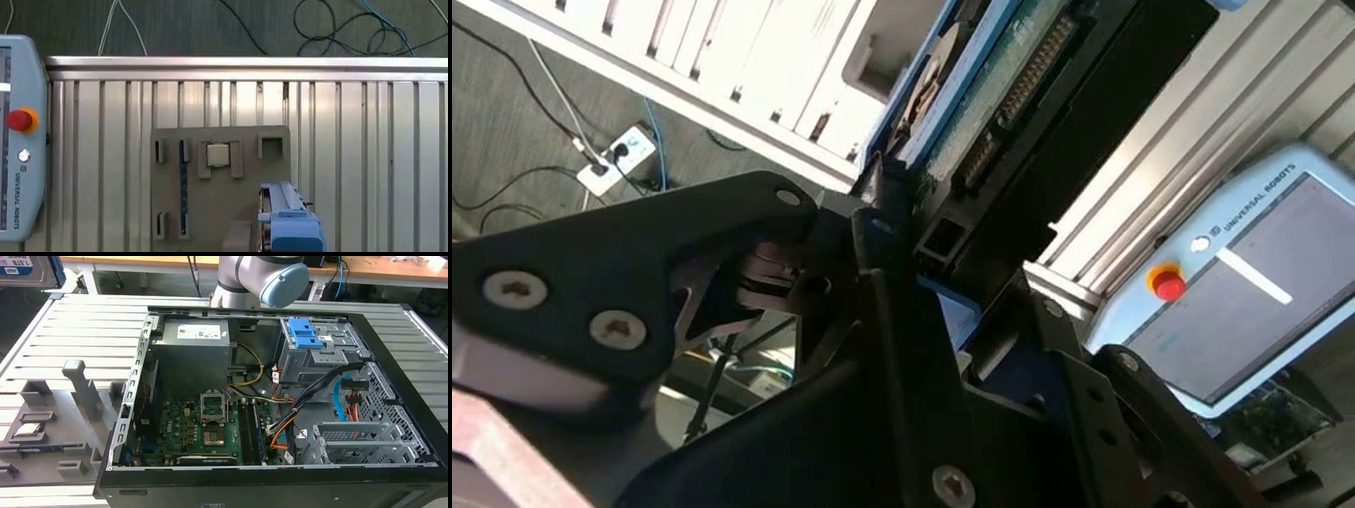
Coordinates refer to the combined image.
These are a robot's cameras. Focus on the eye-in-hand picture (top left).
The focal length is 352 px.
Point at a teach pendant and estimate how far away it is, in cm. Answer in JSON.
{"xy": [8, 138], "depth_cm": 49.6}
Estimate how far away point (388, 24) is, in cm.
139.2
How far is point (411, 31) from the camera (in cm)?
139.4
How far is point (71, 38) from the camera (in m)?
1.382
